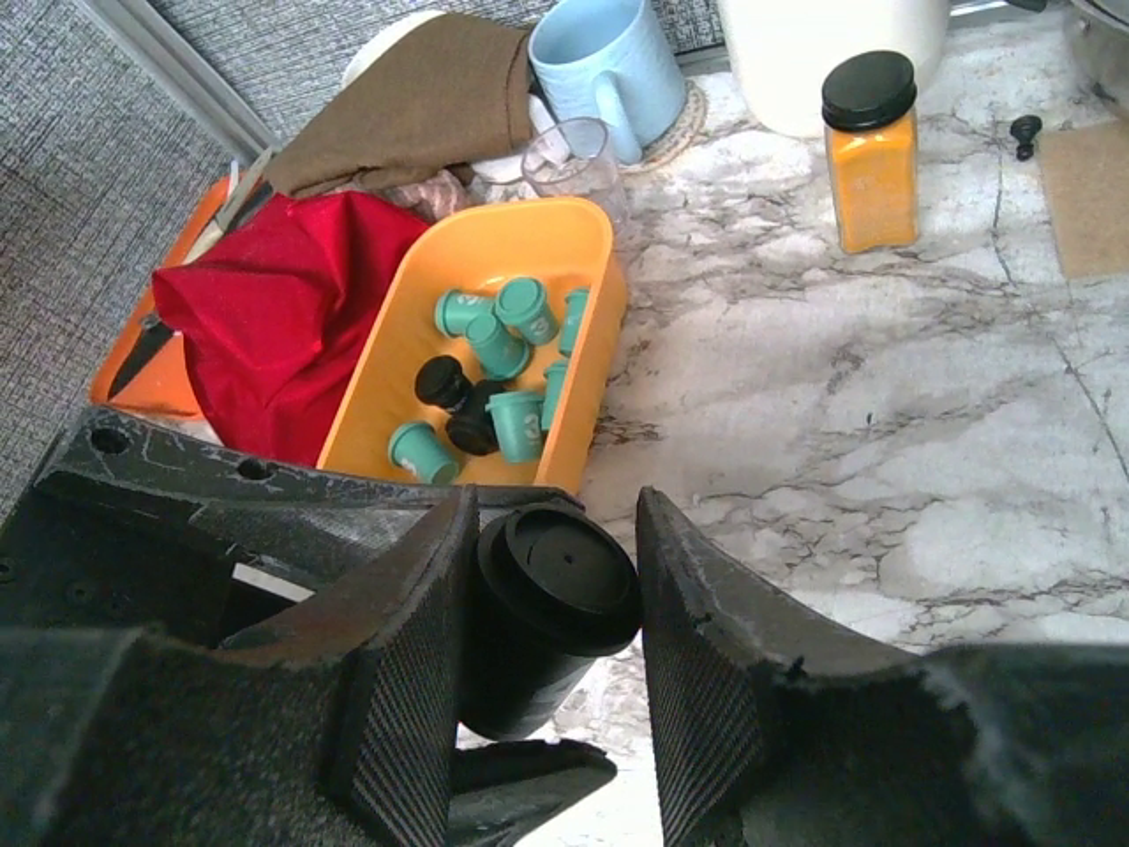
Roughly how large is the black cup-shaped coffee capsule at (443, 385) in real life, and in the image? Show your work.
True span ~ 3.2 cm
Edge pixels: (436, 405), (453, 359)
Apparent span = sqrt((453 - 436)**2 + (405 - 359)**2) = 49 px
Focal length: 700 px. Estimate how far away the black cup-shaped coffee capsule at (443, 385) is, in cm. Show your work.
Depth = focal length * true span / apparent span = 700 * 3.2 / 49 = 45.7 cm
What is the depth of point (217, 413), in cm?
58.1
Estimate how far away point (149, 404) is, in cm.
65.0
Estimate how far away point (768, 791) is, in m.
0.062
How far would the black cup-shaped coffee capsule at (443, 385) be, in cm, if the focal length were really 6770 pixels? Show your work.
Depth = focal length * true span / apparent span = 6770 * 3.2 / 49 = 442.1 cm
